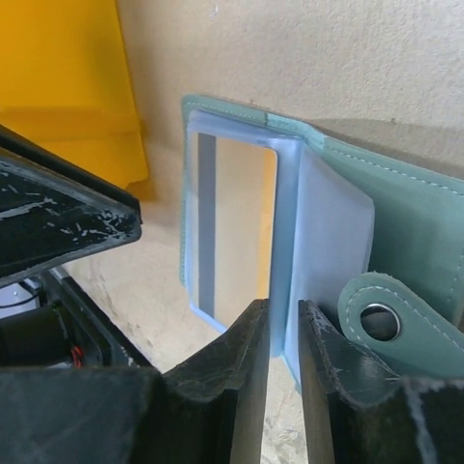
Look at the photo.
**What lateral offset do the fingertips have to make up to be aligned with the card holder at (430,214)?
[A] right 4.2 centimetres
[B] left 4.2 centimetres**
[A] right 4.2 centimetres

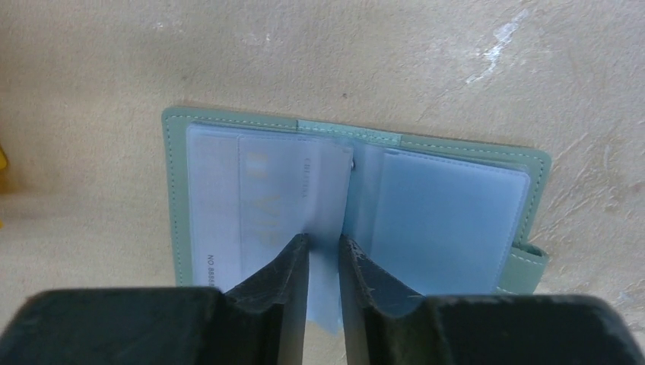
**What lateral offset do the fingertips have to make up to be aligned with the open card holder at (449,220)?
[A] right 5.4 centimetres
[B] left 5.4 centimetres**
[A] right 5.4 centimetres

